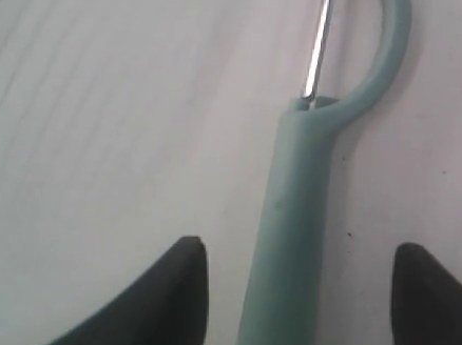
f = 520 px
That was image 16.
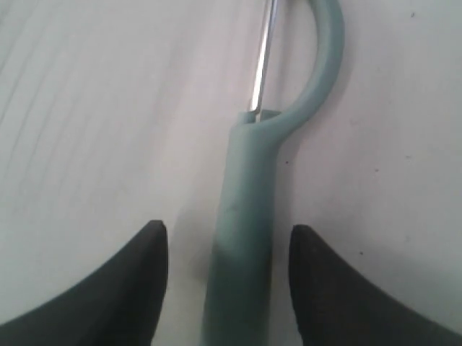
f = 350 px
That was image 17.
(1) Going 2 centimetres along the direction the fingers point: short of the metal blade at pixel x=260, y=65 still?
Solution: Yes
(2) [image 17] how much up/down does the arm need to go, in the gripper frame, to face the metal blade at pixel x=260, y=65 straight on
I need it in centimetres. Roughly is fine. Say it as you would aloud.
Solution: Six centimetres up
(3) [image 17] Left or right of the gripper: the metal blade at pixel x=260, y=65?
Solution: Right
